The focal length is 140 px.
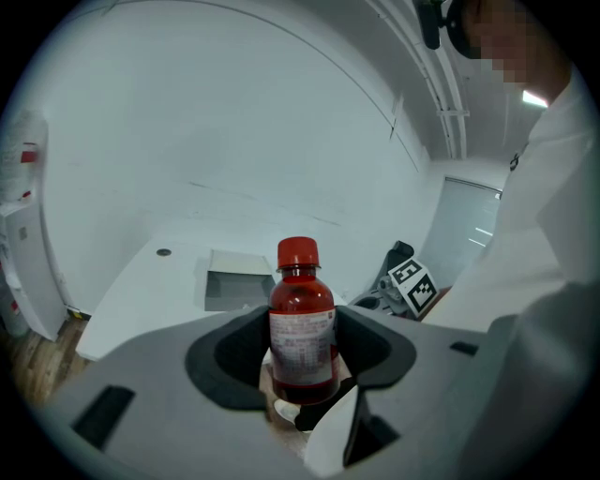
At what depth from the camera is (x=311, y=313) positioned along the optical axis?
0.295 feet

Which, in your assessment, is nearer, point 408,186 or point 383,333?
point 383,333

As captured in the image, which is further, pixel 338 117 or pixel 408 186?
pixel 408 186

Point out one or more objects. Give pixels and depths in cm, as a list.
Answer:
- bottle (303, 323): 8.8 cm

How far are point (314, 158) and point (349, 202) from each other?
1.450 feet

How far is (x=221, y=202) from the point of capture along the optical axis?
2.036ft

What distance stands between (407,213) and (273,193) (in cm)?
185.5

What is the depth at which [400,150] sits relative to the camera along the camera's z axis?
1.161 meters

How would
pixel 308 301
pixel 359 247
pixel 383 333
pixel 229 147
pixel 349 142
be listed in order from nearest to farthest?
pixel 383 333 → pixel 308 301 → pixel 229 147 → pixel 349 142 → pixel 359 247

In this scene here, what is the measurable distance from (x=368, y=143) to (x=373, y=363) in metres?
1.295

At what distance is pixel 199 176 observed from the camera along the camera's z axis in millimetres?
527

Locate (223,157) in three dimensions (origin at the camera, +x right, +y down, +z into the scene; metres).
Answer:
(-0.360, -0.379, 0.550)

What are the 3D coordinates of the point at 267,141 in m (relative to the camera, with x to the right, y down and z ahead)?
(-0.171, -0.494, 0.617)

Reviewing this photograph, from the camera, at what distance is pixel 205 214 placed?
0.600m

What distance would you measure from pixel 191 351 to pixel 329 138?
1022mm

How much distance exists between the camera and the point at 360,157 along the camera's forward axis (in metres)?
0.943

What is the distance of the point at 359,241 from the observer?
1296 millimetres

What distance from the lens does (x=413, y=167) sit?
55.00 inches
